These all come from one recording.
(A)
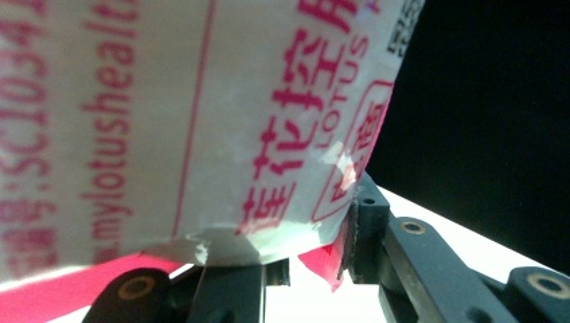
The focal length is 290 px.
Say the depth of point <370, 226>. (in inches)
3.1
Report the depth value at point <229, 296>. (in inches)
2.1
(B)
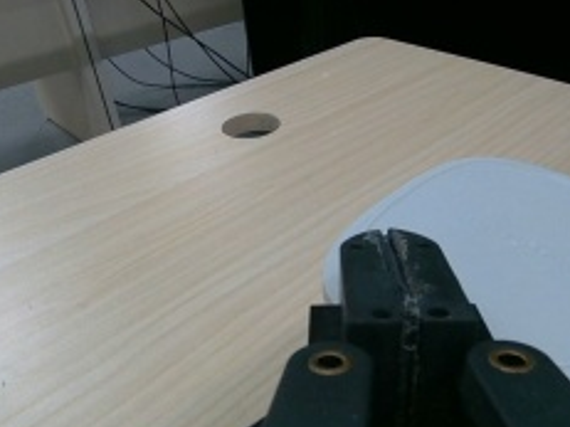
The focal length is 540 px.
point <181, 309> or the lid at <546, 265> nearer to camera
lid at <546, 265>
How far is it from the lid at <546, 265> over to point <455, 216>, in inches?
1.1
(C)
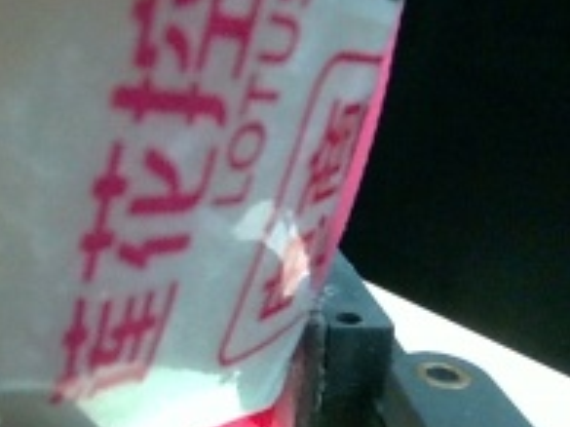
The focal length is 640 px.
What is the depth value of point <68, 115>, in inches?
1.8
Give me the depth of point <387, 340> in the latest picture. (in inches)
3.2
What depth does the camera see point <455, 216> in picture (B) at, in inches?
5.4
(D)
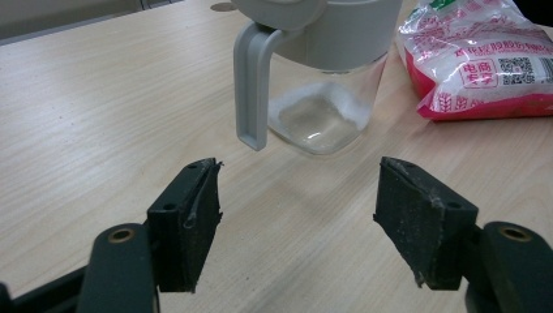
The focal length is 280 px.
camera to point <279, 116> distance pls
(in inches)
8.2
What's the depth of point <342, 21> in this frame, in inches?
5.6
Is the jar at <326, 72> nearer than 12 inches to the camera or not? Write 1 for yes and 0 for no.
1
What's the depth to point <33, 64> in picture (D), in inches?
12.4
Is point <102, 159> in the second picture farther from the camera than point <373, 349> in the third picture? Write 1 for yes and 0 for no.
1
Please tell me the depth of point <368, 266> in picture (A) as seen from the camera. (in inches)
3.3
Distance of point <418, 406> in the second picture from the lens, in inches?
3.1
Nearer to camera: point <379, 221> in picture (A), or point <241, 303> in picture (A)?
point <241, 303> in picture (A)
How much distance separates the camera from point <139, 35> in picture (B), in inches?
65.8
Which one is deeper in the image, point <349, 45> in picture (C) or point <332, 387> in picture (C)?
point <332, 387> in picture (C)
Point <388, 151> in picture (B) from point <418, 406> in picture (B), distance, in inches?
14.3
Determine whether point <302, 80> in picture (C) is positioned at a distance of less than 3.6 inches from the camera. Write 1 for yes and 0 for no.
1
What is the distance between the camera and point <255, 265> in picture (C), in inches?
2.5
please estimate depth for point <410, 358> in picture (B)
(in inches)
3.1
